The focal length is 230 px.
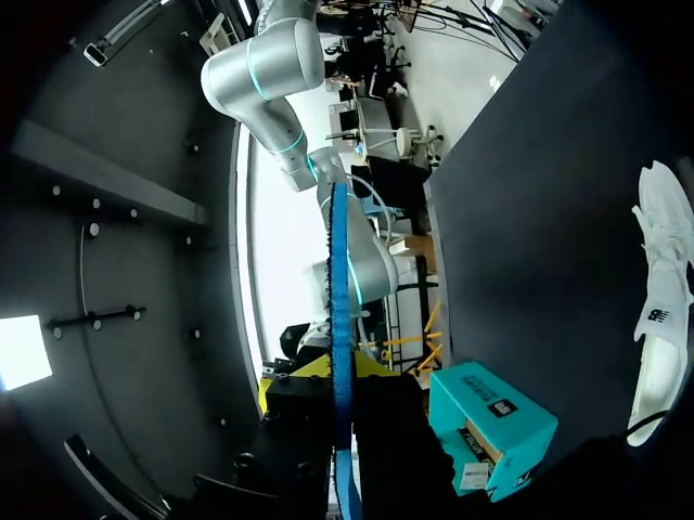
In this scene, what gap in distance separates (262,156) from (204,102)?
1.66m

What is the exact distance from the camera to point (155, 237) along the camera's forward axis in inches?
80.10

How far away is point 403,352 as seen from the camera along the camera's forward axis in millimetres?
3117

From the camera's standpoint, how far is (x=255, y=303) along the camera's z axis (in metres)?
3.13

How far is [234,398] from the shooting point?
2.78m

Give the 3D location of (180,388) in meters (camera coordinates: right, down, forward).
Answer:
(-2.112, 1.580, 2.059)

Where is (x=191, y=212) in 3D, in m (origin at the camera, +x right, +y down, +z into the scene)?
(-1.956, -0.672, 2.391)

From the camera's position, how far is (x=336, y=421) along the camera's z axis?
6.8cm

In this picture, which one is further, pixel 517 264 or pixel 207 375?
pixel 207 375

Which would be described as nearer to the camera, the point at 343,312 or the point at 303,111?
the point at 343,312

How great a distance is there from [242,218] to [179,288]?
4.287 ft

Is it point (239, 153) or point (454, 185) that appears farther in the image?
point (239, 153)

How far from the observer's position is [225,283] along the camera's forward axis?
2.85 metres

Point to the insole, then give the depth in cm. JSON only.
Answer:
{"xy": [338, 272], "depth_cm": 8.1}

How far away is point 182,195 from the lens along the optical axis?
2526 millimetres

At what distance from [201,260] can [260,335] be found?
1.41 metres

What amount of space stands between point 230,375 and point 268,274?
64.85 inches

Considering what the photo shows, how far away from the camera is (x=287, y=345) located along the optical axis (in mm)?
2092
